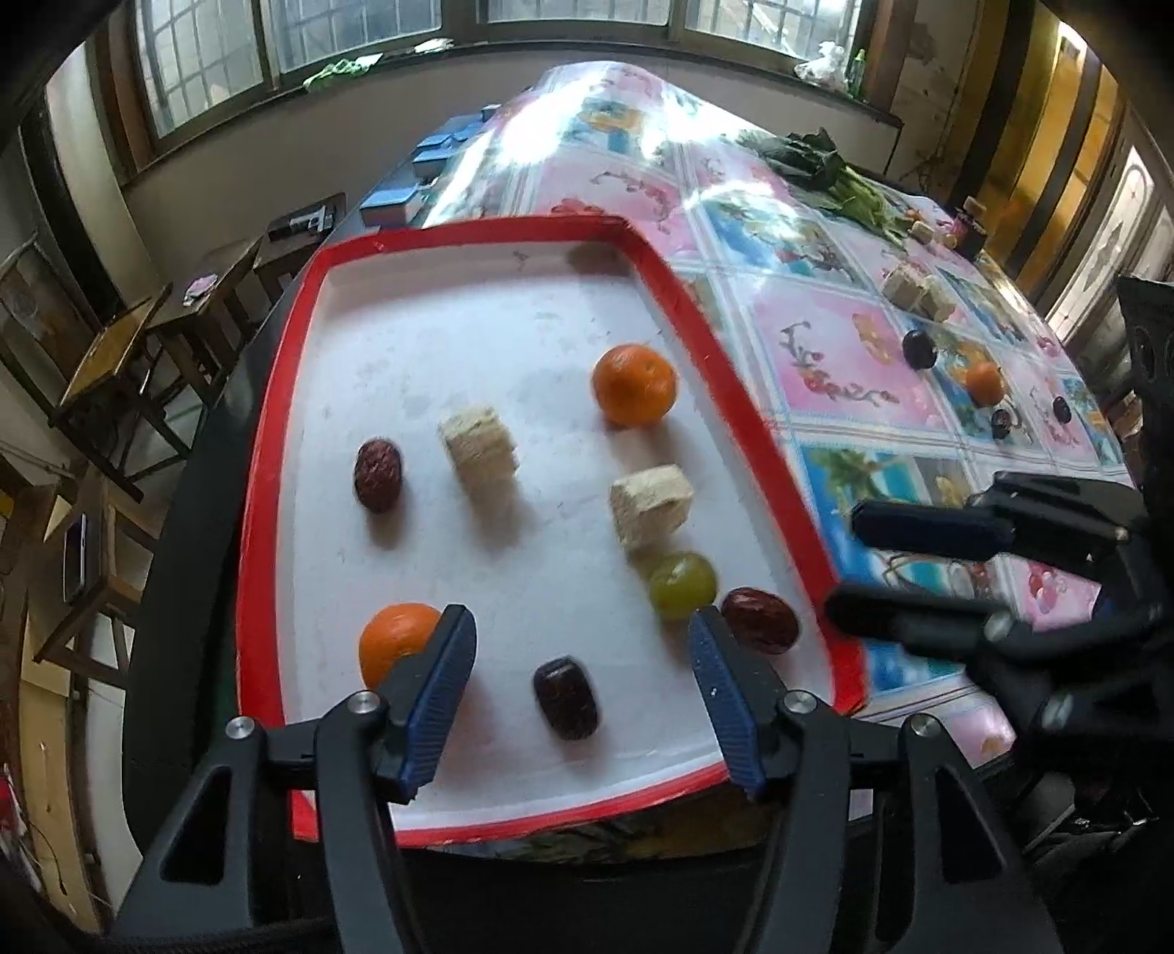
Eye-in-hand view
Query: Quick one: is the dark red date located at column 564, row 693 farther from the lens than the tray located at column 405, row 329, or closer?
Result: closer
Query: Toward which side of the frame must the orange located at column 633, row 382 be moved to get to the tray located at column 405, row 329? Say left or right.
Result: left
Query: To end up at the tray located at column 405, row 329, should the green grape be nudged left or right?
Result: left
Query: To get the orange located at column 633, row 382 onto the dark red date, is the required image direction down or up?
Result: down
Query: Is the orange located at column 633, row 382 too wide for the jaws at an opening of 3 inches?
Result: no
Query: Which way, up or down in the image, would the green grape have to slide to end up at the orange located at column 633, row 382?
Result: up
